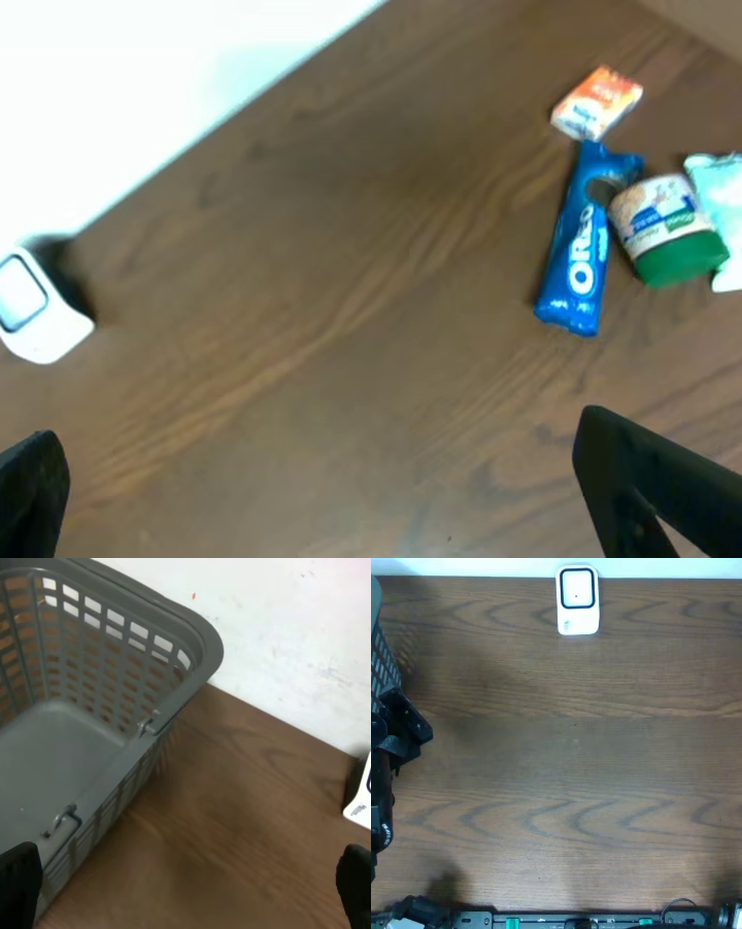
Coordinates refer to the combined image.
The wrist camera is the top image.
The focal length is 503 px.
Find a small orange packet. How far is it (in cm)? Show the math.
Location: (596, 106)
Endpoints: (565, 134), (624, 78)
Apparent size = √((624 − 565)² + (134 − 78)²) = 81 px
Physical size ≈ 8.1 cm
Distance = focal length × physical size / apparent size = 503 × 8.1 / 81 = 50.3 cm
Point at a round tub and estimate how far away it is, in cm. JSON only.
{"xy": [659, 225], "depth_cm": 45.0}
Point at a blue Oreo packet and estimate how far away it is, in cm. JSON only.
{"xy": [575, 255], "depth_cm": 47.4}
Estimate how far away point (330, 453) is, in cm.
50.9
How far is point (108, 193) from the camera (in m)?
0.680
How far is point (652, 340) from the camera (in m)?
0.457
